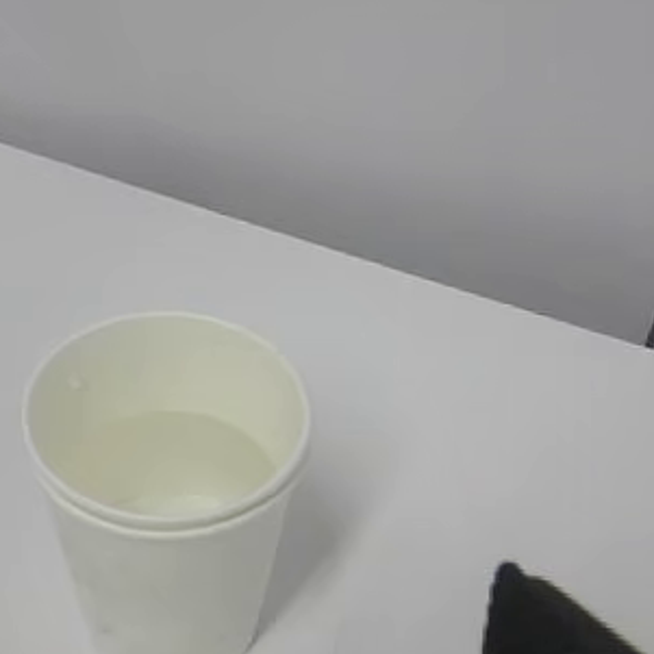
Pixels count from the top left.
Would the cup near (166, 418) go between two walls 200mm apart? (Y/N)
Y
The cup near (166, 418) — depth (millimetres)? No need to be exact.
Close to 318mm.
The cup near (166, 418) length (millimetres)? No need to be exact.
Roughly 102mm at its longest.
